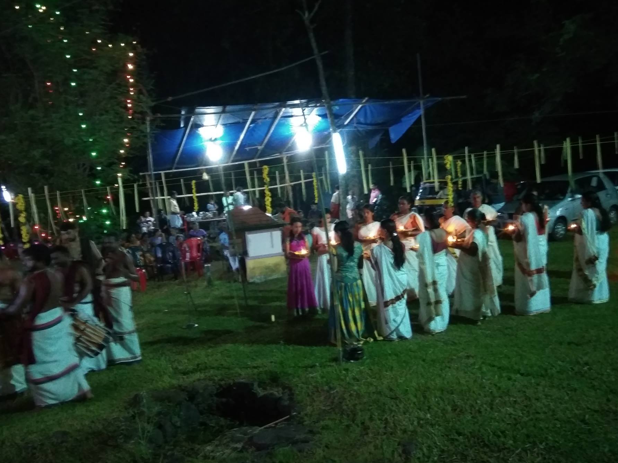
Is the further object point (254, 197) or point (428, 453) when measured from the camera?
point (254, 197)

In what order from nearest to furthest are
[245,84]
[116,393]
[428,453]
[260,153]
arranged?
[428,453]
[116,393]
[260,153]
[245,84]

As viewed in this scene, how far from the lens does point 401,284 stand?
26.6 ft

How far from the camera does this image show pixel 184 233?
1679cm

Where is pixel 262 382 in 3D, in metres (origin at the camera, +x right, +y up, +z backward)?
(-0.51, -1.66, -7.04)

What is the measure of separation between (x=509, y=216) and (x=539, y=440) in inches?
483

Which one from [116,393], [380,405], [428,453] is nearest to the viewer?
[428,453]

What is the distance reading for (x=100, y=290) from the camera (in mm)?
8195

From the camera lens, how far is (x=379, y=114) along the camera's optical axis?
15584 mm

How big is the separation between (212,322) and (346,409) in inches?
199

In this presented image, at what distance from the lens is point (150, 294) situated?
46.4 ft

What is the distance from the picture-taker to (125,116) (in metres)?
15.1

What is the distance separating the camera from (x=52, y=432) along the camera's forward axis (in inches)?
235

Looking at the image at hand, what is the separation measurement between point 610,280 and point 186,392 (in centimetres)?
743

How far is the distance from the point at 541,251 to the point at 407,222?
1.94 metres

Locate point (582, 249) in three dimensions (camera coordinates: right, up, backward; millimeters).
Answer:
(3850, -255, -9112)

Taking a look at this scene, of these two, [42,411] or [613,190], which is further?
[613,190]

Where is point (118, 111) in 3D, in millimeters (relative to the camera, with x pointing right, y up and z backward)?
(-4455, 2809, -14892)

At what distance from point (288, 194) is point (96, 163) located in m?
5.17

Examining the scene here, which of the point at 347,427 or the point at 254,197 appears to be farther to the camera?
the point at 254,197

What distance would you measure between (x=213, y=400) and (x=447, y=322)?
11.0 ft

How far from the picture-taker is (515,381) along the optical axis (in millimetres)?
6162

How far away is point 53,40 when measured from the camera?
45.7 feet
